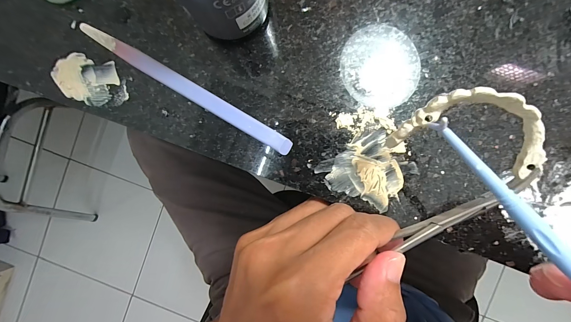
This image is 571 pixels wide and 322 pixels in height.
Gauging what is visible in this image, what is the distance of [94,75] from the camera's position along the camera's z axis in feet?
0.505

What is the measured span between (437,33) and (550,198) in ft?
0.362

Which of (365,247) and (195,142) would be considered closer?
(365,247)

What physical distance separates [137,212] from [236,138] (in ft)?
4.323

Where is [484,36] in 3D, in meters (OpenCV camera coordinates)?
(0.110, -0.068, 0.139)

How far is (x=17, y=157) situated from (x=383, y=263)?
0.868m

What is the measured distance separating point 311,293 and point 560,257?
0.084m

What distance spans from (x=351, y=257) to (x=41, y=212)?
98.0 cm

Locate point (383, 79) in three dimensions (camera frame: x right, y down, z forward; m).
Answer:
(0.055, -0.046, 0.144)

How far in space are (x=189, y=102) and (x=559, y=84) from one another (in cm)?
20.7

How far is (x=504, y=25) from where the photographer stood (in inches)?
5.46

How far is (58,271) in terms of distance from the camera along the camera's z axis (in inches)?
41.68

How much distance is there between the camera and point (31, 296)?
100.3cm

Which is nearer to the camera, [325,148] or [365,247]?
[365,247]

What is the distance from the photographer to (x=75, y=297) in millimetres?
1147

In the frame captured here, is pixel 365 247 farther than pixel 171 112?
No

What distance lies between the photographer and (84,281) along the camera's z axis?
117.1cm

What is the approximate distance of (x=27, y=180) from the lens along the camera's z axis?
66.3 cm

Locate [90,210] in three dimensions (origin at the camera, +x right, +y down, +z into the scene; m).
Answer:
(-0.772, 0.195, 1.001)

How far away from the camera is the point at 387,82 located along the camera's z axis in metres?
0.143

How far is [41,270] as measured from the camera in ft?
3.303
